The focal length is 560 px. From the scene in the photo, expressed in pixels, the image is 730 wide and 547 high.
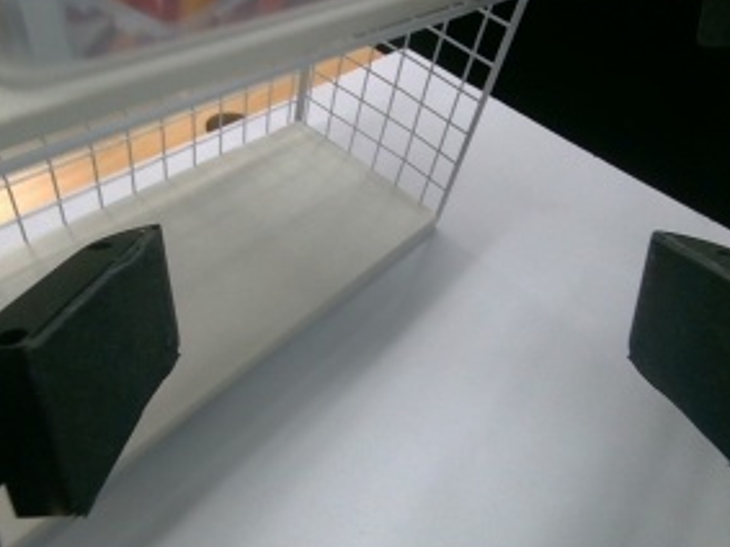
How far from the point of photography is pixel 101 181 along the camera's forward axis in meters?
0.383

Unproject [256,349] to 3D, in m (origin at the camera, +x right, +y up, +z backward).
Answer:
(-0.062, -0.044, -0.323)

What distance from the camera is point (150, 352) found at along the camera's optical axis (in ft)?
0.305

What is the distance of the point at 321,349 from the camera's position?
34.9 cm

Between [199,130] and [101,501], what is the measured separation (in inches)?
11.99

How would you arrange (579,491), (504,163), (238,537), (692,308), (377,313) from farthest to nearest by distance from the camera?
(504,163) → (377,313) → (579,491) → (238,537) → (692,308)

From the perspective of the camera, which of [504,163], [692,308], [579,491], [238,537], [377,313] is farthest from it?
[504,163]

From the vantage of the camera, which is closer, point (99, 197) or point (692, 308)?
point (692, 308)

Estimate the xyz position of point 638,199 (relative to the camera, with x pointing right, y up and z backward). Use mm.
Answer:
(263, 71, -536)

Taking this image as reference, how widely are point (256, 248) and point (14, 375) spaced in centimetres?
31.2

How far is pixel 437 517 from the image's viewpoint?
0.294 m

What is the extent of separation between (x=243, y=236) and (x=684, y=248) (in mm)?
317

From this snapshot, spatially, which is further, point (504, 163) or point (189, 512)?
point (504, 163)

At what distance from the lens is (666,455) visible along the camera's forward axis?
0.349 meters

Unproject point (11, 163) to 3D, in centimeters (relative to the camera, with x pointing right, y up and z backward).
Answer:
(-9.0, 2.8, -14.1)

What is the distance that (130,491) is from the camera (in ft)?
0.889

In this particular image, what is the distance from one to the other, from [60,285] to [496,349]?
332 millimetres

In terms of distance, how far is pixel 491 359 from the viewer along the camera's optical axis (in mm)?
371

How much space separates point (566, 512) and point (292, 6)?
0.288 metres

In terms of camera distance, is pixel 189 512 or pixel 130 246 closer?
pixel 130 246

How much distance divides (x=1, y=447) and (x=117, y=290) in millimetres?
25

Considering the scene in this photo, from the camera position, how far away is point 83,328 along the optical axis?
0.245ft

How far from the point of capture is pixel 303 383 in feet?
1.086
